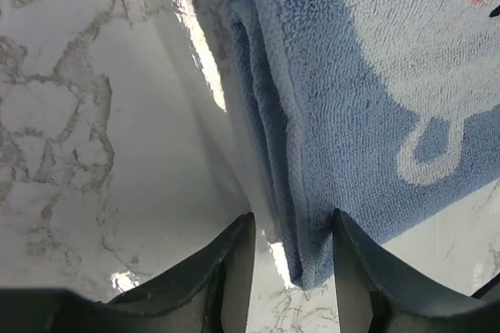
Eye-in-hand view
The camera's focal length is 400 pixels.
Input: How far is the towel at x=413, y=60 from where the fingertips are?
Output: about 2.9 inches
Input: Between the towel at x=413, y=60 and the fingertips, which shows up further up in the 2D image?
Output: the towel at x=413, y=60
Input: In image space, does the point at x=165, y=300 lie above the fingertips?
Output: no
